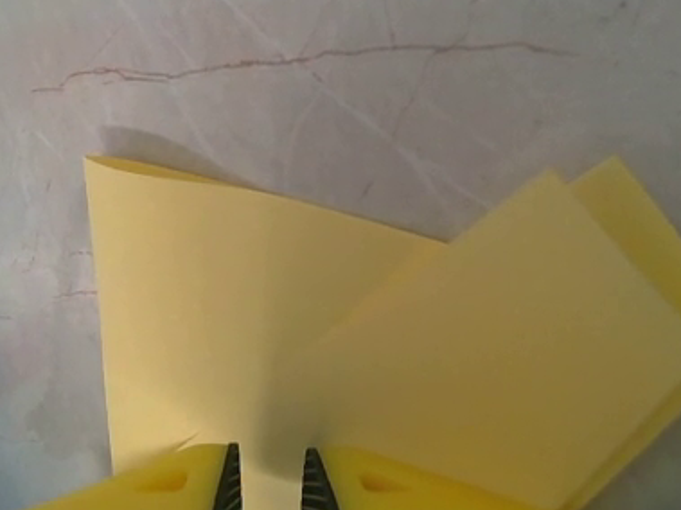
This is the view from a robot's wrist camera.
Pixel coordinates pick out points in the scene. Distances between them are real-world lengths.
The spot at 268,149 and the spot at 132,270 sit about 31mm from each other.
The distance between the lens and the spot at 20,383 is 129mm.
Looking through the camera, the spot at 268,149 is about 81mm away.
The spot at 74,255 and the spot at 613,302 are 77mm apart.
